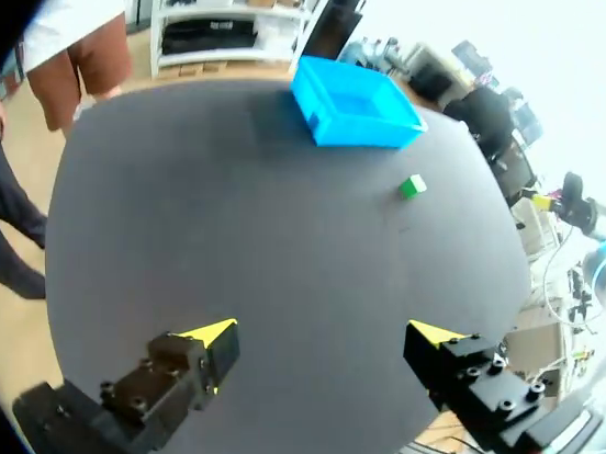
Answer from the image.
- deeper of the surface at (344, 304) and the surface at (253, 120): The surface at (253, 120)
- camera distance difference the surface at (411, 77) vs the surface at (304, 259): 191.5cm
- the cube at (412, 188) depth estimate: 36.3cm
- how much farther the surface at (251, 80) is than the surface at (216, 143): 7.8cm
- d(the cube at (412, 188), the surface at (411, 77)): 279.7cm
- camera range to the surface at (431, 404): 23.9cm
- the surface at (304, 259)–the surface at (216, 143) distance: 20.2cm
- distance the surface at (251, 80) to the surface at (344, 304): 41.9cm
